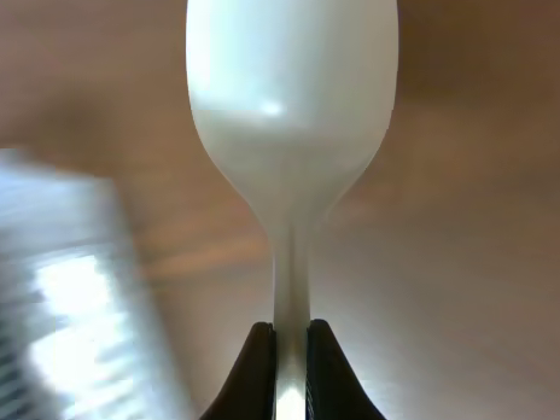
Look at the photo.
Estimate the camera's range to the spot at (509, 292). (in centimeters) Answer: 23.8
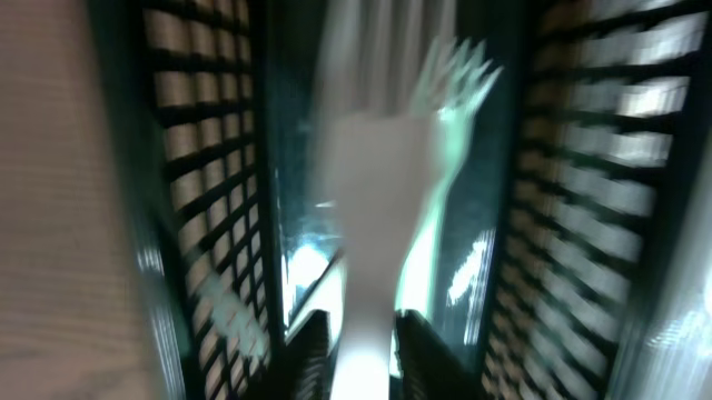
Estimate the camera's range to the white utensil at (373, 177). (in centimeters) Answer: 14.3
